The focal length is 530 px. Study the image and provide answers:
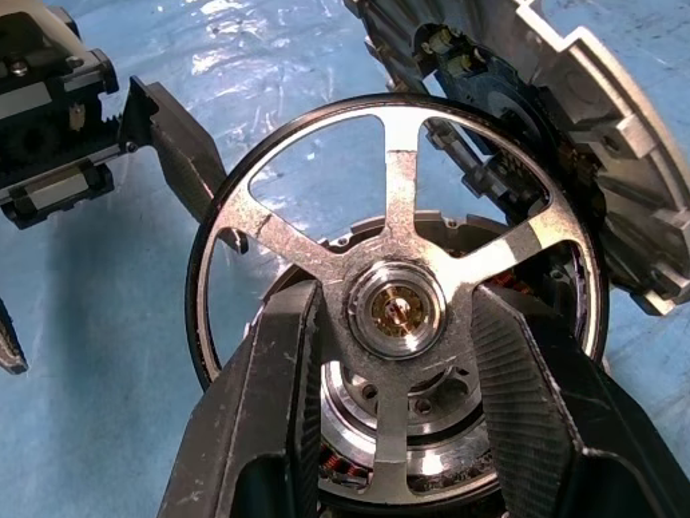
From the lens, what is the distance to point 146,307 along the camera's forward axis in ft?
0.658

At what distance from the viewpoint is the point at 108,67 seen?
171mm

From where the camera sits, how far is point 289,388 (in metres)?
0.067

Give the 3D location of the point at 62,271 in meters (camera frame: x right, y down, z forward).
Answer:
(-0.123, 0.005, 0.225)

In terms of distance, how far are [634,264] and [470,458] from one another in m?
0.048

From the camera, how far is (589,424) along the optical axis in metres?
0.063

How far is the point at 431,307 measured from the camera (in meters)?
0.097

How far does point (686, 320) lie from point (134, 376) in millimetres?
174

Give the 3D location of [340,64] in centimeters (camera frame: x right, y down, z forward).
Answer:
(-0.3, -11.1, 29.8)

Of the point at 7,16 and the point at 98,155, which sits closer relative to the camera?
the point at 7,16

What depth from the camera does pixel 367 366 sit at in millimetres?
99

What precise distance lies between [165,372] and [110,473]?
1.36 inches

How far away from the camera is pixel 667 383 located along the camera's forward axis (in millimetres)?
142

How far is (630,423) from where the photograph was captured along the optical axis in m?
0.063

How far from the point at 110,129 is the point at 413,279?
13.9 cm

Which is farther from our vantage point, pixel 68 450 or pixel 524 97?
pixel 68 450

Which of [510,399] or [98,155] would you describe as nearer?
[510,399]
